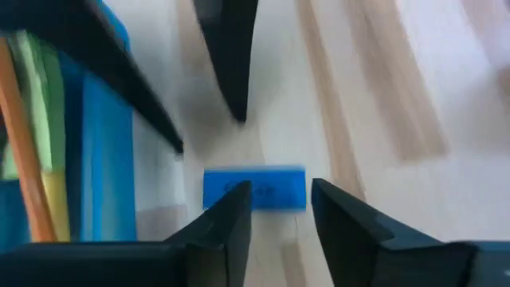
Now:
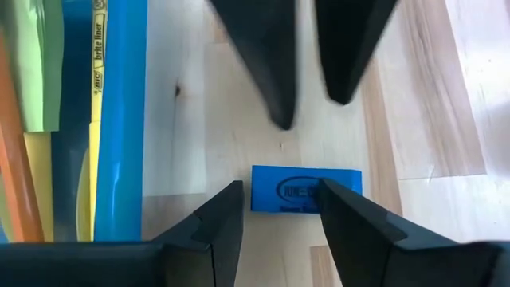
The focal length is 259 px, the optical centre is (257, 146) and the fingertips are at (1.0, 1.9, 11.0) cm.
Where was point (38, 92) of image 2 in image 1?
[47, 144]
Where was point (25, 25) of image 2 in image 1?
[35, 93]
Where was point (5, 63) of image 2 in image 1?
[25, 123]
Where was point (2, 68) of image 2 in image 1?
[23, 126]
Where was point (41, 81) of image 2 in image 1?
[50, 134]
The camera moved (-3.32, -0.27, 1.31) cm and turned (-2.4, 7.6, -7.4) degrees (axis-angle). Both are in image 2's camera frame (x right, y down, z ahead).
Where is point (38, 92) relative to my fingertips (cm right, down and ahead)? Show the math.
In image 1: (47, 144)
Lens distortion: small
Corrected for the turn = (47, 144) rotated by (2.4, -7.6, 7.4) degrees = (-15, 99)
Parallax in x = -15 - 38 = -53 px
Pixels from centre = -15 - 257 = -272 px
Depth = (focal length * move right - pixels from centre * move ahead) / parallax = (259 * (-3.32) - (-272) * 1.31) / (-53) = (-859.88 - (-356.32)) / (-53) = -503.56 / (-53) = 9.5 cm
Right of the camera: about -8.2 cm
Down from the camera: about -2.0 cm
Offset = (right, down, depth) - fingertips = (-8.2, -2.0, 9.5) - (1.0, 1.9, 11.0) = (-9.2, -3.9, -1.5) cm
Is that point where the fingertips would close? no
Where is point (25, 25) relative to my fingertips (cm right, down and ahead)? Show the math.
In image 1: (35, 93)
Lens distortion: small
Corrected for the turn = (35, 93) rotated by (2.4, -7.6, 7.4) degrees = (-25, 38)
Parallax in x = -25 - 25 = -50 px
Pixels from centre = -25 - 257 = -282 px
Depth = (focal length * move right - pixels from centre * move ahead) / parallax = (259 * (-3.32) - (-282) * 1.31) / (-50) = (-859.88 - (-369.42)) / (-50) = -490.46 / (-50) = 9.8 cm
Right of the camera = (x - centre x) * depth / focal length = (25 - 257) * 9.8 / 259 = -8.8 cm
Down from the camera = (y - centre y) * depth / focal length = (25 - 146) * 9.8 / 259 = -4.6 cm
Offset = (right, down, depth) - fingertips = (-8.8, -4.6, 9.8) - (1.0, 1.9, 11.0) = (-9.8, -6.5, -1.2) cm
Is that point where the fingertips would close? no
